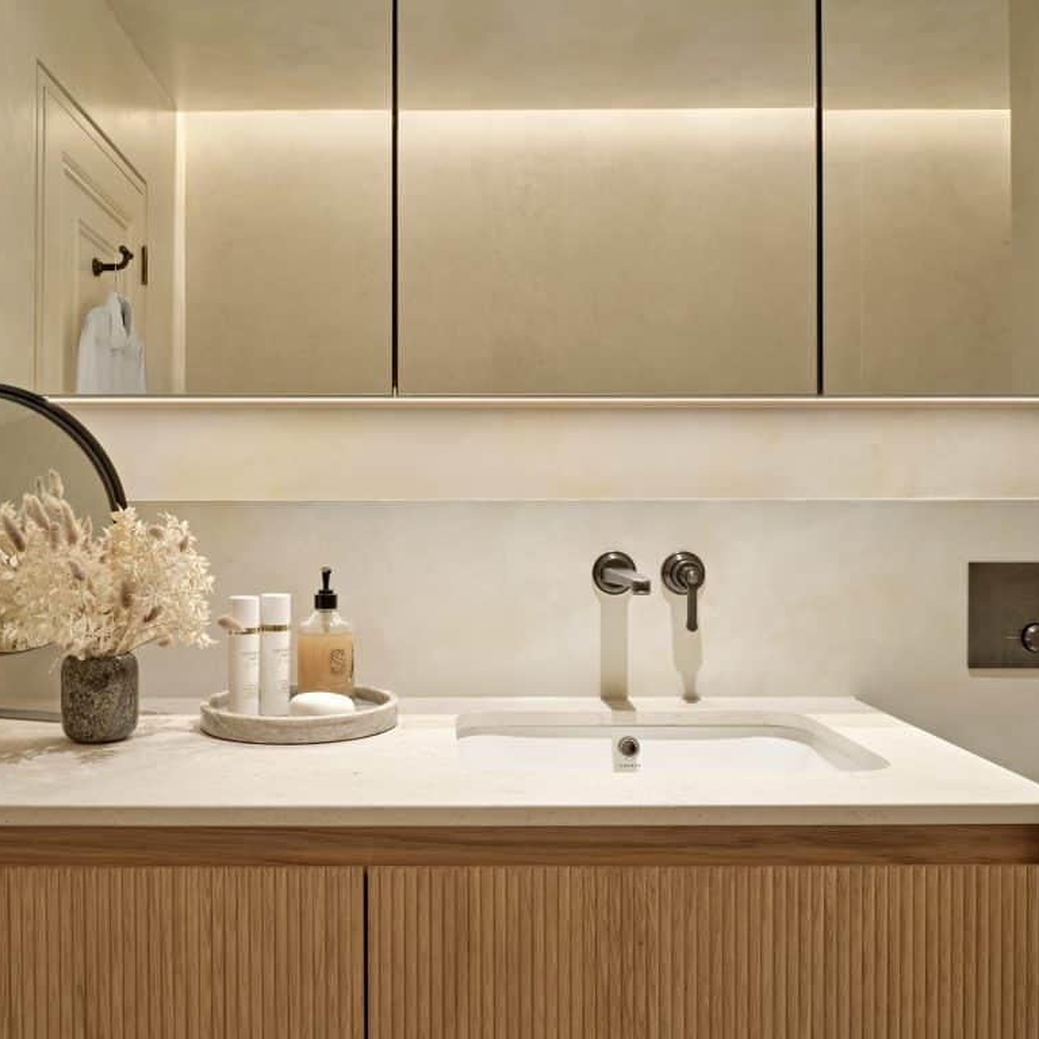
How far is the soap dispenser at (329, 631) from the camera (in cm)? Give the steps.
Edges: (326, 566), (326, 692)
Real span: about 17.0 cm
Apparent span = 692 - 566 = 126 px
Focal length: about 920 px
Depth = focal length * real span / apparent span = 920 * 17.0 / 126 = 124.1 cm
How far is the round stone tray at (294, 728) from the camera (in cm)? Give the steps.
Edges: (198, 723), (398, 714)
Real span: about 24.5 cm
Apparent span = sqrt((398 - 198)^2 + (723 - 714)^2) = 200 px
Depth = focal length * real span / apparent span = 920 * 24.5 / 200 = 112.7 cm
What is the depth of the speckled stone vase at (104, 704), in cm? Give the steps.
Edges: (100, 655), (100, 744)
Real span: about 10.7 cm
Apparent span = 744 - 655 = 89 px
Depth = focal length * real span / apparent span = 920 * 10.7 / 89 = 110.6 cm
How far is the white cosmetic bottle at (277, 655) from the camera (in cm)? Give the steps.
Edges: (276, 593), (276, 716)
Real span: about 15.8 cm
Apparent span = 716 - 593 = 123 px
Depth = focal length * real span / apparent span = 920 * 15.8 / 123 = 118.2 cm
